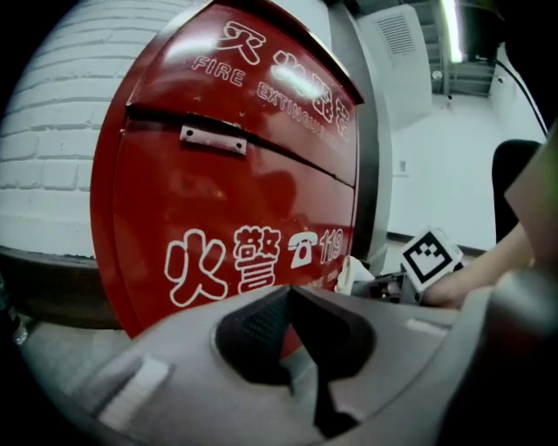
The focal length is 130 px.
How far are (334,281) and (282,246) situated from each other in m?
0.149

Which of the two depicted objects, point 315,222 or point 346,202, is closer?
point 315,222

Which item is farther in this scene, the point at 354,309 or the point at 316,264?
the point at 316,264

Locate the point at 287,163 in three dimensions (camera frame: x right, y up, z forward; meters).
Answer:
(0.004, 0.054, 0.116)

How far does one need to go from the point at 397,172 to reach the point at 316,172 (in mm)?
2900

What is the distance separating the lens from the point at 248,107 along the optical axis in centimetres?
8.0

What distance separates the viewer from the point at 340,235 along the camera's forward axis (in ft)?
0.648

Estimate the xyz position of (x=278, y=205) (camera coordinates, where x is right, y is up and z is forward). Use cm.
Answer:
(-0.4, 1.4, 11.4)

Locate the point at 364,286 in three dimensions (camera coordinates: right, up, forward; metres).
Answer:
(0.145, -0.115, 0.196)

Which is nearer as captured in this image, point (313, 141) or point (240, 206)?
point (240, 206)

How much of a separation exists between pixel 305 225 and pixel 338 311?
9.1cm

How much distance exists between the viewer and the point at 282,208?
11.7 centimetres

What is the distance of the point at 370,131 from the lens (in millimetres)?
369

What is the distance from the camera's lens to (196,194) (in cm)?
7.2

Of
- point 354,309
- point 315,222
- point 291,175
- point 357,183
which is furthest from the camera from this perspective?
point 357,183

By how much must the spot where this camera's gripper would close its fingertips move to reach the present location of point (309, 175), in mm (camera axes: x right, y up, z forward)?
(20, 103, 26)

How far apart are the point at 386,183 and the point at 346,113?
0.395 meters

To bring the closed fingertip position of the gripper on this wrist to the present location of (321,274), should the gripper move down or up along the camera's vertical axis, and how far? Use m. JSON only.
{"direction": "down", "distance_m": 0.023}

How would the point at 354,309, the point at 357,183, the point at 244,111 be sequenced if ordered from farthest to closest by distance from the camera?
the point at 357,183, the point at 244,111, the point at 354,309

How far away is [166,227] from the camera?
62 mm

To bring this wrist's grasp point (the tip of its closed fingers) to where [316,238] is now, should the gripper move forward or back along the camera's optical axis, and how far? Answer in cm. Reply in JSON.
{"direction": "forward", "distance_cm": 4.4}

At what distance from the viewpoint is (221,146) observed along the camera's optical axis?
0.253ft

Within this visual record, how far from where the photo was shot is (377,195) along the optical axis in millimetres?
366

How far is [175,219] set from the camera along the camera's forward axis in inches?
2.59

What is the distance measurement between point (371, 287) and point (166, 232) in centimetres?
27.2

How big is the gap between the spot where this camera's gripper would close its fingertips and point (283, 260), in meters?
0.022

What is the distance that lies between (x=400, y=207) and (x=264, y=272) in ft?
9.212
